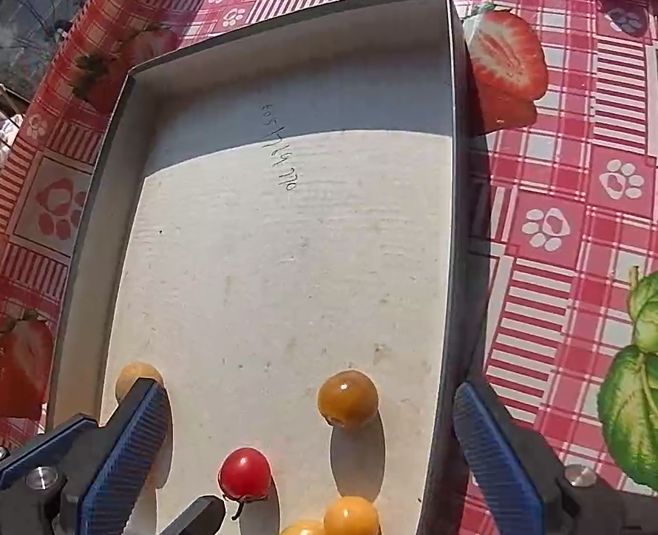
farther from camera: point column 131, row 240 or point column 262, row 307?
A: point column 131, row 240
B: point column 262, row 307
A: point column 131, row 240

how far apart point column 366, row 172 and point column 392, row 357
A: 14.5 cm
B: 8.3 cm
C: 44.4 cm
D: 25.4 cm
B: 8.3 cm

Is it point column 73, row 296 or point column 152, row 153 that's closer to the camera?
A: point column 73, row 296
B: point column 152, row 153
A: point column 73, row 296

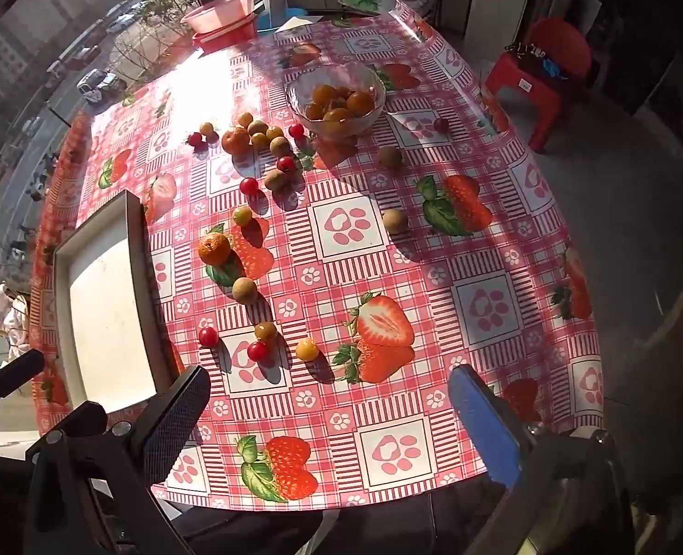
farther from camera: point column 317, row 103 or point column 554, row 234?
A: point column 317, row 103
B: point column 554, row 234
A: point column 317, row 103

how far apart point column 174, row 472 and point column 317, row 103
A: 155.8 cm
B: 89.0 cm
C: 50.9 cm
C: 50.9 cm

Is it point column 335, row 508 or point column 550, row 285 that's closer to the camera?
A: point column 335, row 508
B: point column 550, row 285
A: point column 335, row 508

